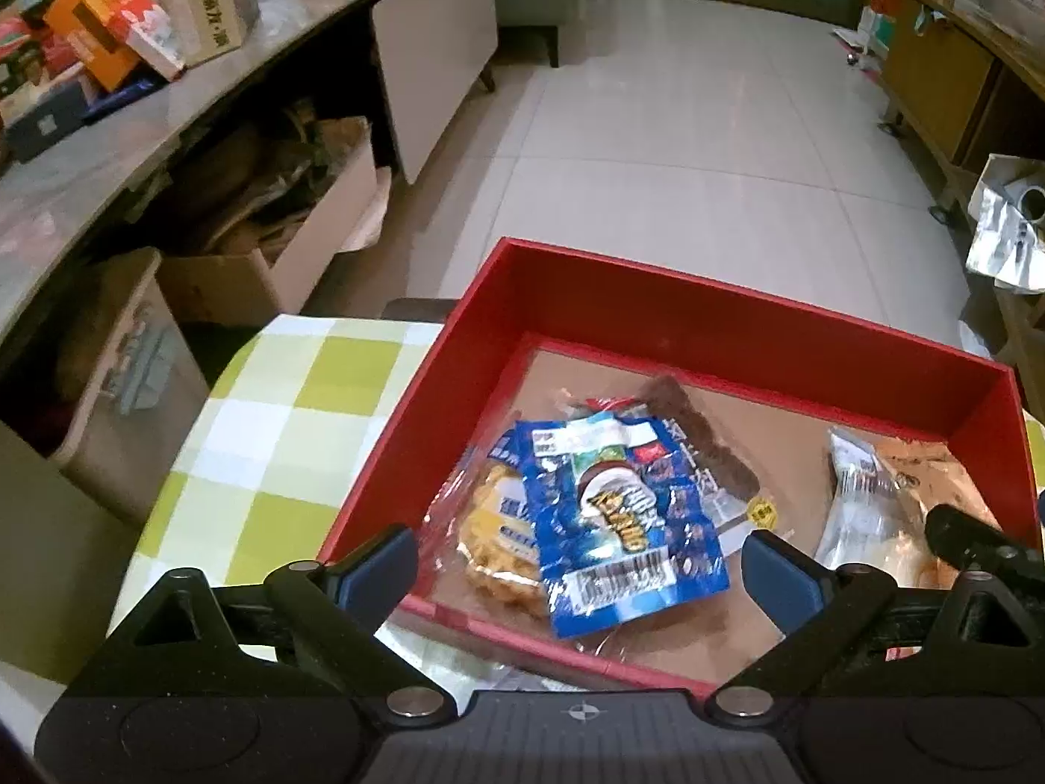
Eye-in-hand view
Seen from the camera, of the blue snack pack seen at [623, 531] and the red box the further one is the red box.
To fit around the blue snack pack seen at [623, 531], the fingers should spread 67 mm.
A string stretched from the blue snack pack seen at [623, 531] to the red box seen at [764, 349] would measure 131 mm.
